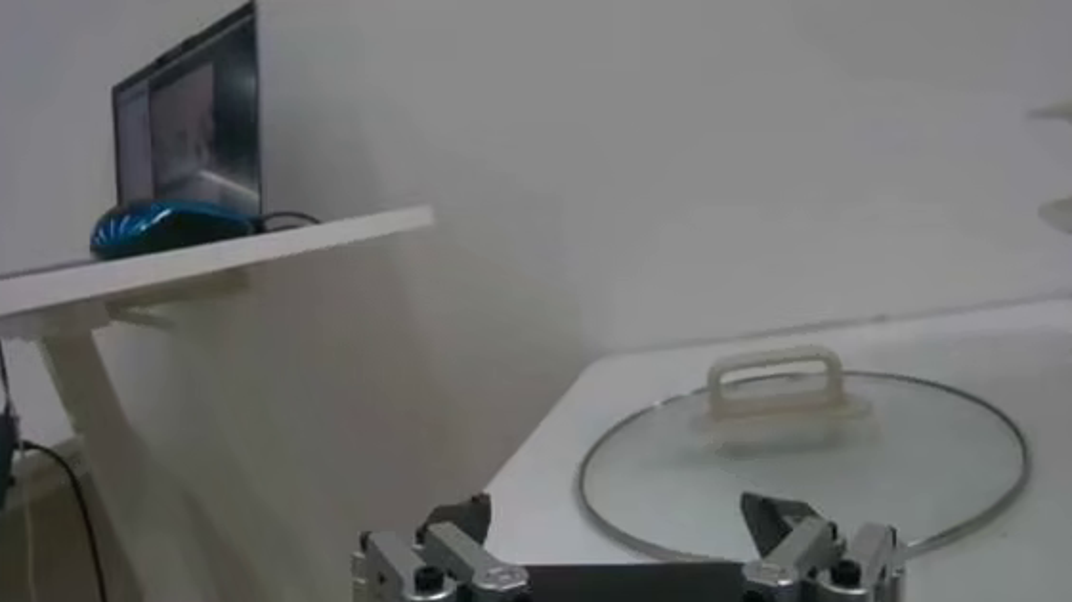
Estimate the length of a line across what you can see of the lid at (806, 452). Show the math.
Physical span ≈ 28.7 cm
Edges: (584, 458), (1027, 447)
Span in the image = √((1027 - 584)² + (458 - 447)²) = 443 px
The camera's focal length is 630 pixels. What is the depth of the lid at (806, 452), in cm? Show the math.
Depth = focal length × physical span / span in the image = 630 × 28.7 / 443 = 40.8 cm
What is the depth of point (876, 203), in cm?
65.2
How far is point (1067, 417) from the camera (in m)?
0.395
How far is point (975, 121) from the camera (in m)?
0.607
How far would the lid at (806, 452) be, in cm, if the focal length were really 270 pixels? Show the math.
Depth = focal length × physical span / span in the image = 270 × 28.7 / 443 = 17.5 cm
